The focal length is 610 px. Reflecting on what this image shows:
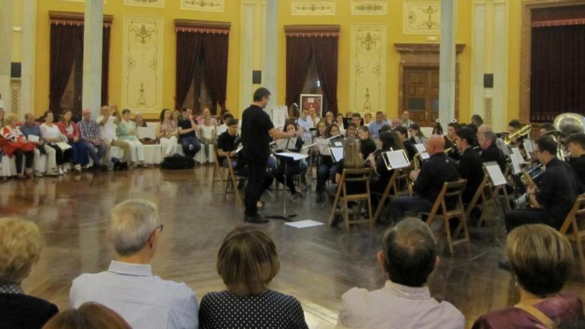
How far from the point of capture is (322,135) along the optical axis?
33.9 feet

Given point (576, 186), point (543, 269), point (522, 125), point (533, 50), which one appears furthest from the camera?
point (533, 50)

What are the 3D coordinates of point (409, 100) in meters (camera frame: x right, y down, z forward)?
(2.99, -1.63, 15.54)

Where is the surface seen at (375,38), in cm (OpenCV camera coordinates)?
(212, -321, 1558)

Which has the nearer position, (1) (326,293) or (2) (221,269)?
(2) (221,269)

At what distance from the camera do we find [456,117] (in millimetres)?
15320

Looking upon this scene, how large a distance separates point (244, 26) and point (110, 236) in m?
13.9

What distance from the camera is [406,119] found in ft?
44.2

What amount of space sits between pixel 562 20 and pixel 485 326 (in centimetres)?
1391

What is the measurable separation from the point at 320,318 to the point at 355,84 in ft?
40.2

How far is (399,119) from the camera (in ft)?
45.4

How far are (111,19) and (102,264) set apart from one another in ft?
35.9

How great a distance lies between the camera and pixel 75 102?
14.9m

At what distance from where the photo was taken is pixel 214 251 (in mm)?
5680

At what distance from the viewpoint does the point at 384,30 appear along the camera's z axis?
15516 mm

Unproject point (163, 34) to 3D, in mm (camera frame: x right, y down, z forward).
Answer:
(-3252, -3277, 15320)

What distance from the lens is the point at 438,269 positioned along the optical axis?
5.24 metres

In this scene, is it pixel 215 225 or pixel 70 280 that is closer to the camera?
pixel 70 280

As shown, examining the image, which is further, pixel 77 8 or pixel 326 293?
pixel 77 8

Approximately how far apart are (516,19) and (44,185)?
11274 mm

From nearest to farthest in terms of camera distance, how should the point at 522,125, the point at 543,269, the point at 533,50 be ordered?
the point at 543,269 → the point at 522,125 → the point at 533,50

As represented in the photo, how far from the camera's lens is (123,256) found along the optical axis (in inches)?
98.3

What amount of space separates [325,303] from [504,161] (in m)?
4.06
